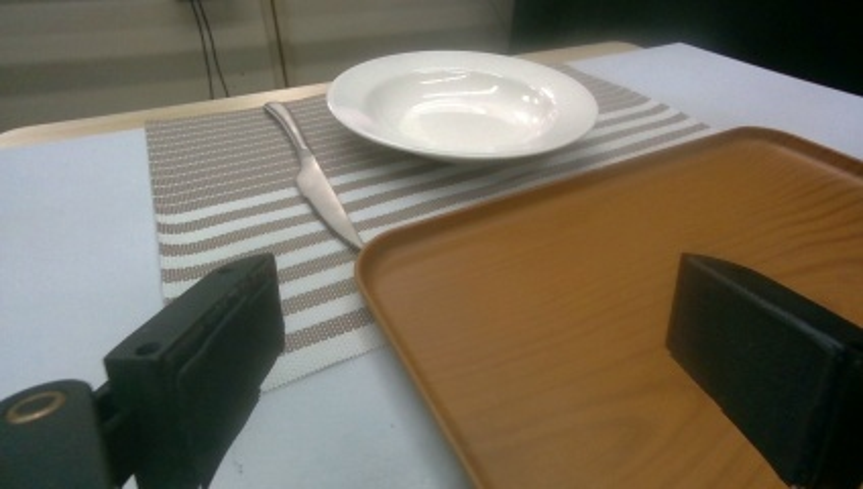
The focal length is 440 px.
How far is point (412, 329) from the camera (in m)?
0.21
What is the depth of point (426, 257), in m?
0.24
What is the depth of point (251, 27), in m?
1.26
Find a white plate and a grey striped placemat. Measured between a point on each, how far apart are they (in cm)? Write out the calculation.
White plate: pixel (463, 106), depth ≈ 39.8 cm
Grey striped placemat: pixel (235, 212), depth ≈ 27.5 cm
Difference across the image ≈ 18.4 cm
Depth difference = 39.8 - 27.5 = 12.3 cm
Total distance = sqrt(difference across the image^2 + depth difference^2) = sqrt(18.4^2 + 12.3^2) = 22.1 cm
